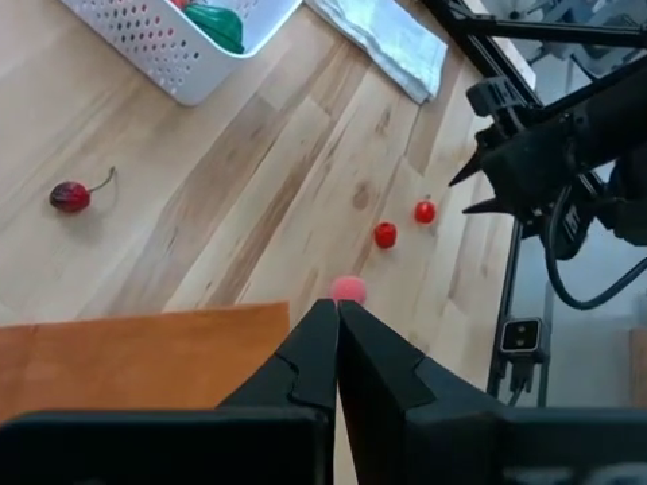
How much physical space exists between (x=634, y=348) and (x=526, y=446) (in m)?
3.610

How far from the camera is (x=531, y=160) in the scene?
379 millimetres

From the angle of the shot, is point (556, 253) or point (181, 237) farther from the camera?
point (556, 253)

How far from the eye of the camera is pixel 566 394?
2.350 m

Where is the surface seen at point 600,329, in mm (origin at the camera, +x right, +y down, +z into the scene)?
(1742, 548, 2808)

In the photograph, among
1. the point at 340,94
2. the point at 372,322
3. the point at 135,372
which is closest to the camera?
the point at 372,322

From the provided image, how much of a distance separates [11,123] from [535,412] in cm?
34.0

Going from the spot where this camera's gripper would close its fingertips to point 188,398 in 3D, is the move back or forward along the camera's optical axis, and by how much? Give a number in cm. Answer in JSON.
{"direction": "forward", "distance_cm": 18.3}

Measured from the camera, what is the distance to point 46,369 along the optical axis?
244 mm

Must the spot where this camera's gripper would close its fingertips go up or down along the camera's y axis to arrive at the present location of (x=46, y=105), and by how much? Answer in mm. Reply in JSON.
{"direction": "up", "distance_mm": 115}

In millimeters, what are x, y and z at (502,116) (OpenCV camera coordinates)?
(171, -121, 427)

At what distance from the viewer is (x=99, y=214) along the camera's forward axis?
0.295 meters

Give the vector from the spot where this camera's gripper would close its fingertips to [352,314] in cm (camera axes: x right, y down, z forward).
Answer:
(0.1, -0.4, -1.5)

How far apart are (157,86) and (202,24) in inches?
2.44

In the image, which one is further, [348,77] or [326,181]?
[348,77]

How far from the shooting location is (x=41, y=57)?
0.982 feet

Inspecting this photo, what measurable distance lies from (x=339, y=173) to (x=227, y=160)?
0.420 ft

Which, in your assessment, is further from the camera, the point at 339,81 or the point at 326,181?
the point at 339,81

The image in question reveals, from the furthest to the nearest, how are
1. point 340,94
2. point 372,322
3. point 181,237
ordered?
point 340,94 > point 181,237 > point 372,322

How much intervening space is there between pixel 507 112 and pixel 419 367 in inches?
16.60

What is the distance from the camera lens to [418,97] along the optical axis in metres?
0.582

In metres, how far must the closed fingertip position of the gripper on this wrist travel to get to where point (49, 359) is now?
0.221

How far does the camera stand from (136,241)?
0.306 metres

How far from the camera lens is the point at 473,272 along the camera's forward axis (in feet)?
1.819

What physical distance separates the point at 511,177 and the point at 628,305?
3478 millimetres

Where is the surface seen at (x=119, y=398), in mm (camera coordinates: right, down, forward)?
(-128, 97, 265)

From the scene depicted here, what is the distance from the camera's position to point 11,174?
26.8 centimetres
